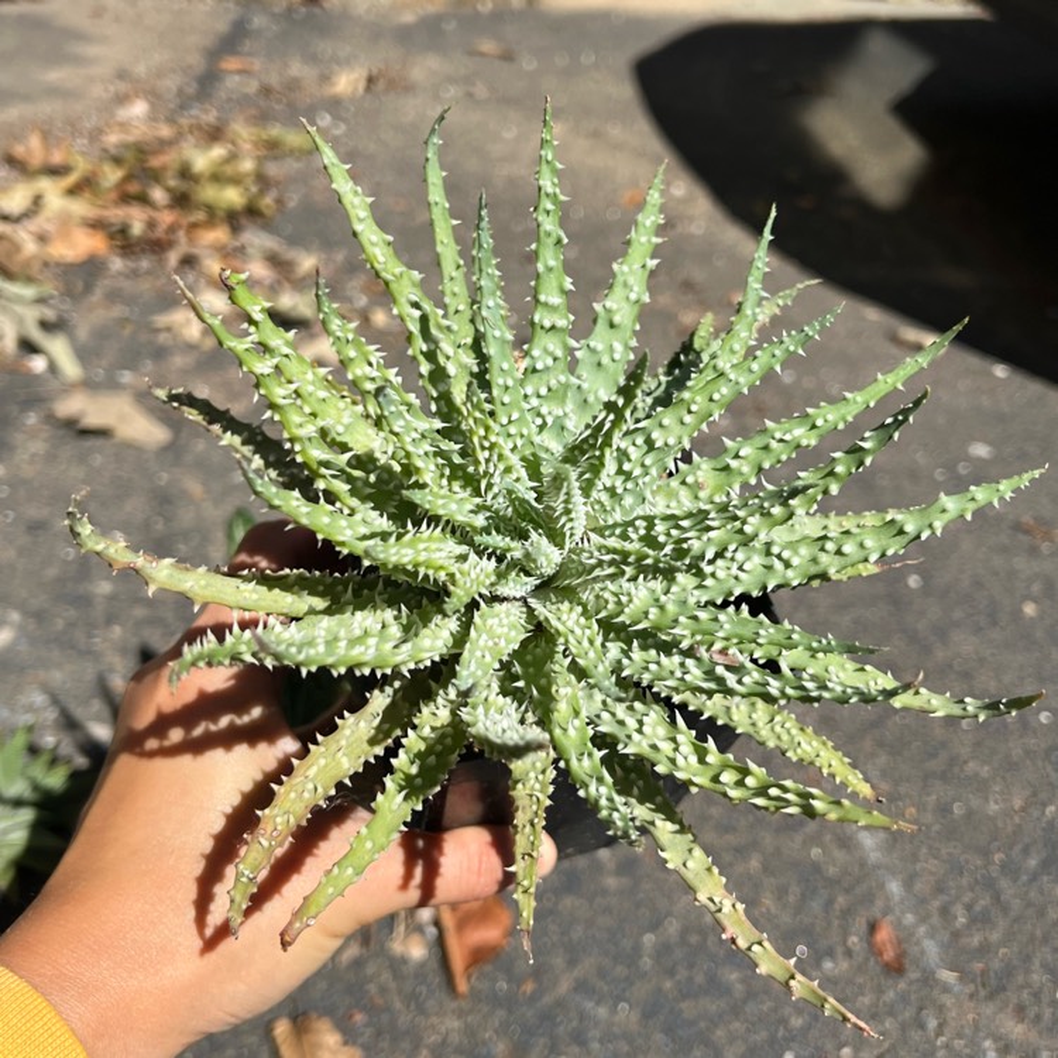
3D distance between the spot at pixel (646, 717) and the succulent plant at (549, 555): 2 inches
depth of the succulent plant at (549, 555): 15 inches
the spot at pixel (646, 717) camera range: 14 inches
the spot at pixel (614, 354) ↔ the spot at pixel (567, 885) distance: 8 inches
the spot at pixel (366, 897) distance from viewpoint: 16 inches
the spot at pixel (567, 885) camera distance: 21 inches
the spot at pixel (614, 354) depth from viewpoint: 16 inches
